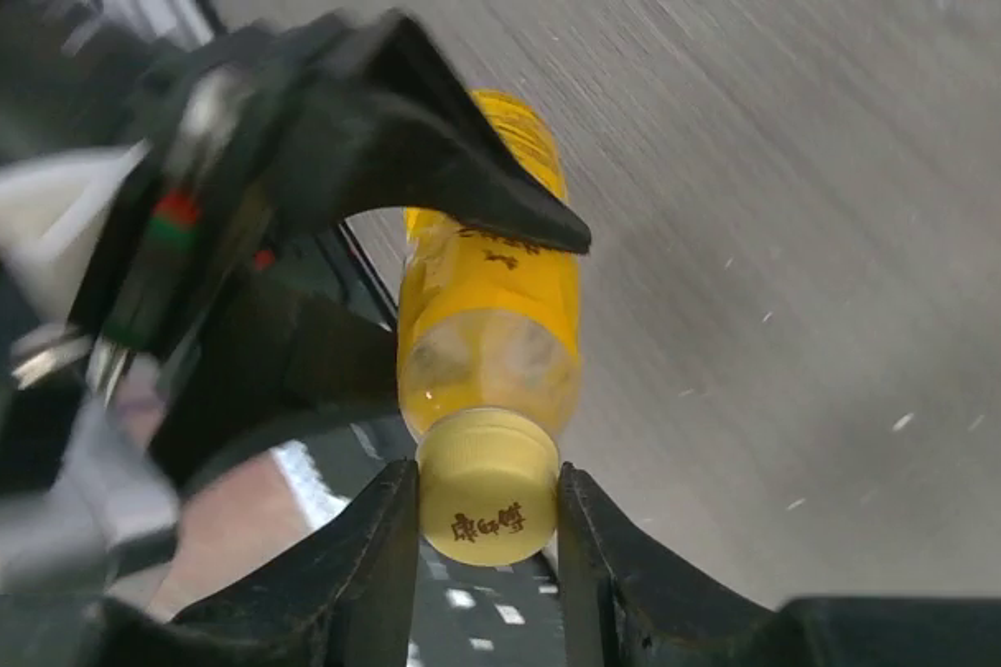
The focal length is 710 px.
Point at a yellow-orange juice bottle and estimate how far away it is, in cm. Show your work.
Position in the image: (486, 328)
Opposite edges: (398, 384), (577, 395)
Size in pixels = √((577 - 398)² + (395 - 384)²) = 179 px
Real size ≈ 4.4 cm
Distance from the camera = focal length × real size / size in pixels = 710 × 4.4 / 179 = 17.5 cm
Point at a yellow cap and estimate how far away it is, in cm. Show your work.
Position in the image: (486, 453)
Opposite edges: (488, 409), (488, 565)
Size in pixels = 565 - 409 = 156 px
Real size ≈ 3.2 cm
Distance from the camera = focal length × real size / size in pixels = 710 × 3.2 / 156 = 14.6 cm
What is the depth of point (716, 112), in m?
0.377
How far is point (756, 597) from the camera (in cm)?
35.8
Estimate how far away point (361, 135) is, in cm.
10.5
